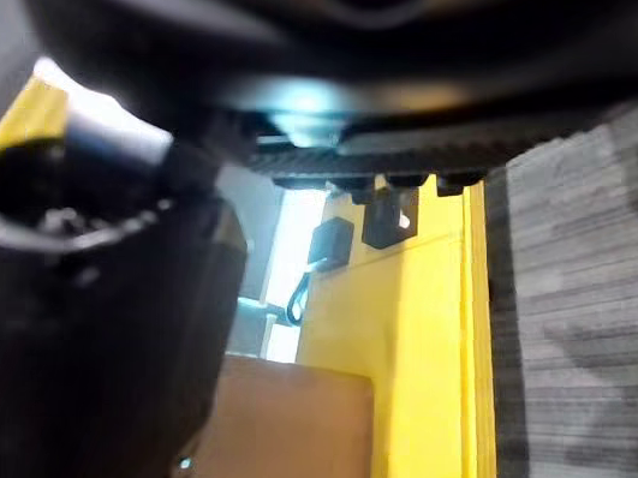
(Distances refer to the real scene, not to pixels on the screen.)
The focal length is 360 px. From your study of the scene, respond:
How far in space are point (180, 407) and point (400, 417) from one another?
2.006ft

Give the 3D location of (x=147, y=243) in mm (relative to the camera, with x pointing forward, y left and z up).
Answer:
(59, 27, -1)

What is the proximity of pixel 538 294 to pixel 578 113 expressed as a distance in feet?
2.508

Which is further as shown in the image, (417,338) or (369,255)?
(369,255)

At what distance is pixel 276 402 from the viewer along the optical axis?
508 millimetres

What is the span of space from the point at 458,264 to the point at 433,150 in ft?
1.911

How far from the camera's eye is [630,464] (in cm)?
49.5

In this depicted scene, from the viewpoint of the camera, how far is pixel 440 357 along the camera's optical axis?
57.2cm

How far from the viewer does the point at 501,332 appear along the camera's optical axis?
2.384 ft

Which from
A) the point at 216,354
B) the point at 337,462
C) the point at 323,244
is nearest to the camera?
the point at 216,354

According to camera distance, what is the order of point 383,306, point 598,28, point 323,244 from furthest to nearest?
1. point 323,244
2. point 383,306
3. point 598,28

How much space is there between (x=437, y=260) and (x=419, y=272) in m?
0.043

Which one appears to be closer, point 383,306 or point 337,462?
point 337,462

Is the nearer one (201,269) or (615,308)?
(201,269)

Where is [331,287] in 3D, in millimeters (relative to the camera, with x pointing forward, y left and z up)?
(863, -29, -118)

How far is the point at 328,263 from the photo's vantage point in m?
0.896

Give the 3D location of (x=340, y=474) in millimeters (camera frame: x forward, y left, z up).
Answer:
(548, -33, -365)

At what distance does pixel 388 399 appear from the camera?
62.1cm

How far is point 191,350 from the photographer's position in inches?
2.59

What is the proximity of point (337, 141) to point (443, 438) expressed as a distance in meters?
0.581

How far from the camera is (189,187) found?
63 millimetres

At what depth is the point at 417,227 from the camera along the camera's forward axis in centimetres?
70.6

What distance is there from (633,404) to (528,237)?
13.95 inches
